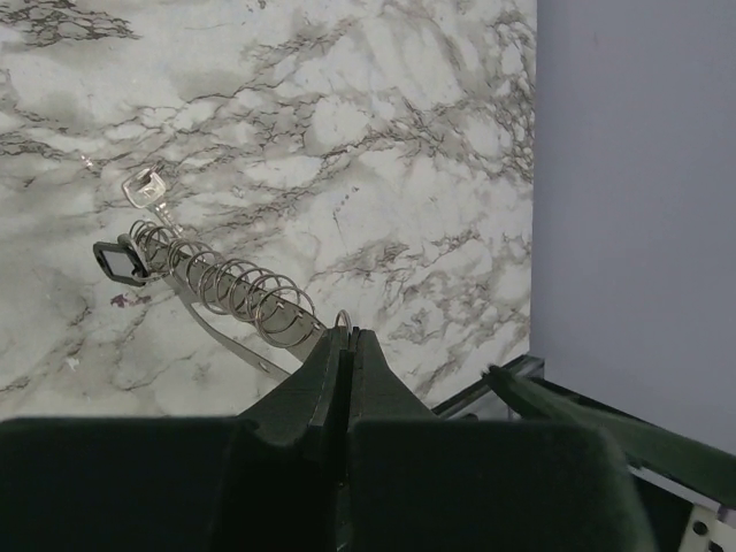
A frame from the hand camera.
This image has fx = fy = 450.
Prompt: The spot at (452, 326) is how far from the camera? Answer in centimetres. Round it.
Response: 57 cm

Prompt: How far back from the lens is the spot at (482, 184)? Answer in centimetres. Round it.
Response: 59 cm

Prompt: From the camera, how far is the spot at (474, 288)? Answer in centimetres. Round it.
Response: 60 cm

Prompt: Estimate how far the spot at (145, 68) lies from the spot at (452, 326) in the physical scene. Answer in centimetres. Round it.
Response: 43 cm

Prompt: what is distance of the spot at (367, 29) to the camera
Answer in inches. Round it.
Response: 16 in

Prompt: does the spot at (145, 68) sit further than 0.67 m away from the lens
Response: no

